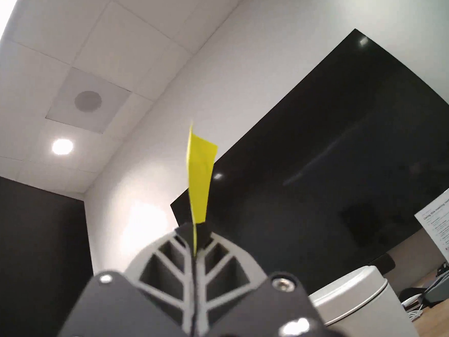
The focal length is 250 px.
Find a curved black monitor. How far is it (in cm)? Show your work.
Position in the image: (324, 186)
Edges: (274, 107), (401, 241)
Apparent size = √((401 - 274)² + (241 - 107)²) = 185 px
Actual size ≈ 95.1 cm
Depth = focal length × actual size / apparent size = 250 × 95.1 / 185 = 128.5 cm
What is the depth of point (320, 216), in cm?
119.7
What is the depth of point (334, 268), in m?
1.11
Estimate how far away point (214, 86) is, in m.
2.01
